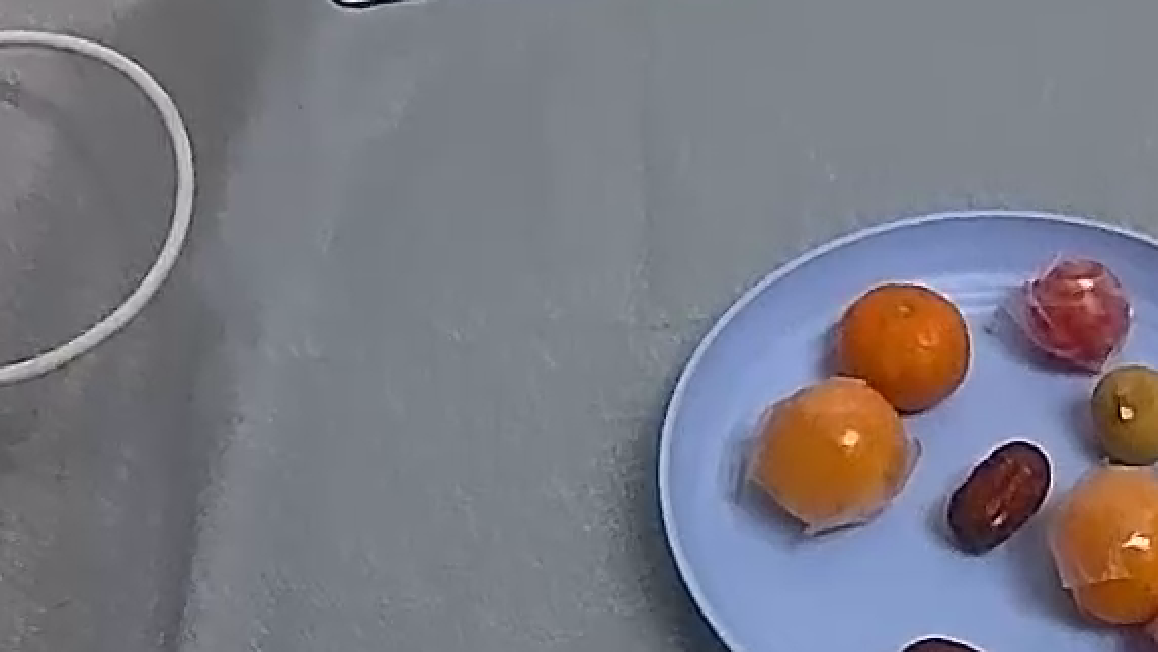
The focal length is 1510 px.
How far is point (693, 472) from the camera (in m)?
0.403
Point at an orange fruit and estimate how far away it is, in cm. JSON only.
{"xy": [897, 337], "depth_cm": 41.7}
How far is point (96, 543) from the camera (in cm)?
34.1
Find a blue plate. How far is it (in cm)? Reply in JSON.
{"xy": [818, 610], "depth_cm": 38.5}
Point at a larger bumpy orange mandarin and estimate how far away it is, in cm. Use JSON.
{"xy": [829, 446], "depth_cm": 38.7}
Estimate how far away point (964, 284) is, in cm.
44.9
